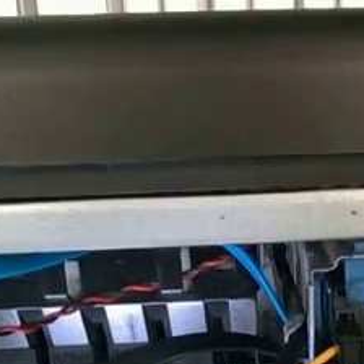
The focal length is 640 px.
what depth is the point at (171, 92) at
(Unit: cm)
13.6 centimetres

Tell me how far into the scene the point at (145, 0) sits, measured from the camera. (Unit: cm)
30.9 centimetres

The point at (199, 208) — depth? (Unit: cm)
13.9 centimetres

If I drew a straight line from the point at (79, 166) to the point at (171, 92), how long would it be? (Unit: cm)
2.5 centimetres

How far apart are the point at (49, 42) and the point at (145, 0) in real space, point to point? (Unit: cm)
17.7 centimetres

